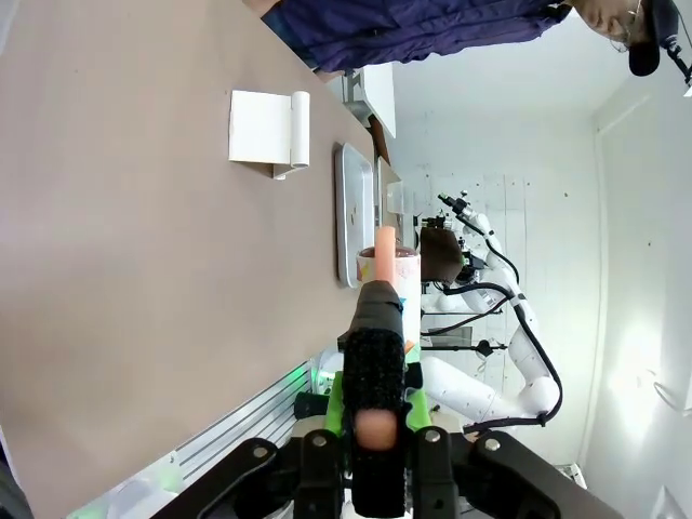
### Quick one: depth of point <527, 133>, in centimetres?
351.1

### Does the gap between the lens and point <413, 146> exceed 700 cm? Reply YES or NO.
NO

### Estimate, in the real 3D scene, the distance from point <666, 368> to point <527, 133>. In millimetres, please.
2557

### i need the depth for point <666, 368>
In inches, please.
82.4

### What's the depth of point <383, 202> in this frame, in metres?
2.379

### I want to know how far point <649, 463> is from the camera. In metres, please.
2.094

